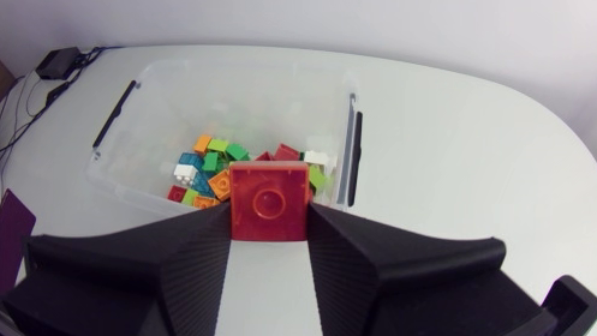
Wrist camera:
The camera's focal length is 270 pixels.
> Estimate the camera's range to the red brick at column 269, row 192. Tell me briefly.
Roughly 11.0cm.
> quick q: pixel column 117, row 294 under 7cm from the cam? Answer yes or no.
yes
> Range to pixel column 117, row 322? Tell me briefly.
3.2cm, roughly.
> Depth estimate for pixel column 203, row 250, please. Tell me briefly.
Roughly 7.1cm.
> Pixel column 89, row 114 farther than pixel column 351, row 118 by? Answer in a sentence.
Depth difference is 27.1cm.
